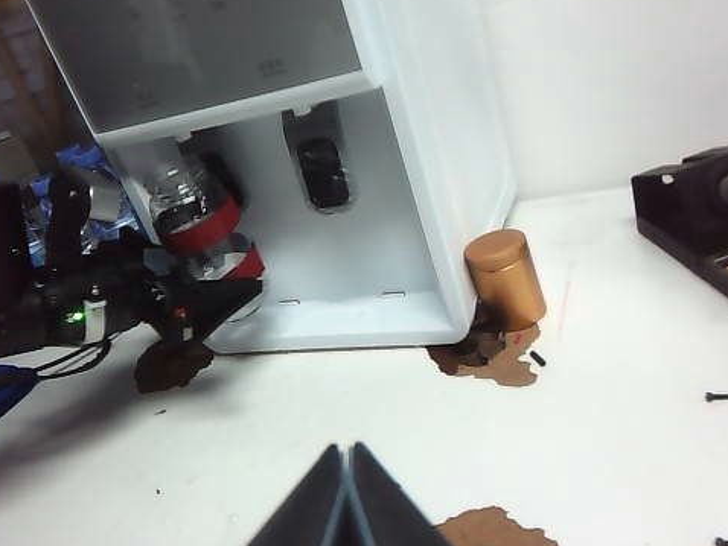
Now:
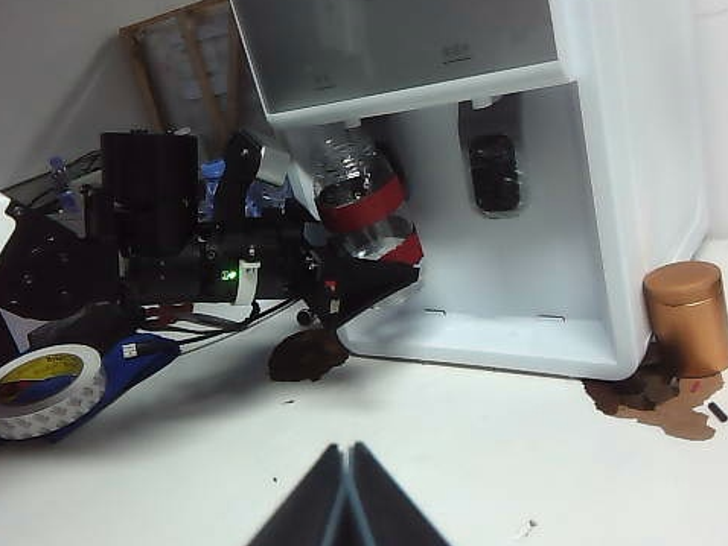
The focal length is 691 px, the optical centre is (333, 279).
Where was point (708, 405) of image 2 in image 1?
[530, 353]
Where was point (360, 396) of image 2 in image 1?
[229, 394]
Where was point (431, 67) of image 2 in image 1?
[250, 81]
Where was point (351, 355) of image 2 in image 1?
[215, 355]
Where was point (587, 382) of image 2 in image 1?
[430, 348]
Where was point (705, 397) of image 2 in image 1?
[527, 347]
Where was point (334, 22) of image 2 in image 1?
[149, 42]
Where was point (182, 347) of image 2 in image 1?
[40, 373]
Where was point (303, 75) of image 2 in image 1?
[126, 94]
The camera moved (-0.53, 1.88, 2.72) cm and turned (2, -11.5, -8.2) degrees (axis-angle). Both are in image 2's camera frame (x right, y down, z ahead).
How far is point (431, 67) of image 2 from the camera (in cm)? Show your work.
In image 1: (250, 81)
Lens distortion: small
Corrected for the turn = (250, 81) rotated by (-2, 11.5, 8.2) degrees = (416, 107)
Parallax in y = 107 - 67 = 40 px
Pixels from centre = 107 - 279 = -172 px
Depth = (focal length * move down - pixels from centre * move ahead) / parallax = (691 * 1.88 - (-172) * 2.72) / 40 = (1299.08 - (-467.84)) / 40 = 1766.92 / 40 = 44.2 cm
